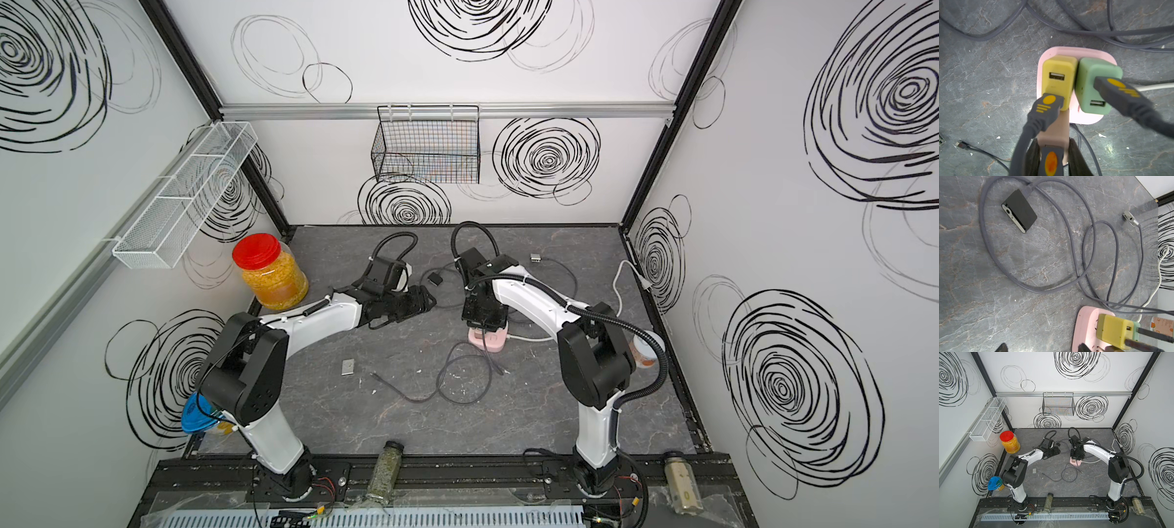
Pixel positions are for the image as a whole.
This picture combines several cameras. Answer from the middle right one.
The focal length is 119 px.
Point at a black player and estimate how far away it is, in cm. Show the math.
Pixel: (1019, 214)
Opposite edges: (1011, 219), (1029, 204)
Size in pixels = sqrt((1029 - 1011)**2 + (219 - 204)**2) = 23 px
Physical size ~ 3.1 cm
Distance = focal length * physical size / size in pixels = 119 * 3.1 / 23 = 16.0 cm
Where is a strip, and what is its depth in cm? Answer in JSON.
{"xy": [1084, 319], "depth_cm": 21.3}
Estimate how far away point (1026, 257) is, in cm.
17.0
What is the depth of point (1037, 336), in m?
0.18
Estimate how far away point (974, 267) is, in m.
0.13
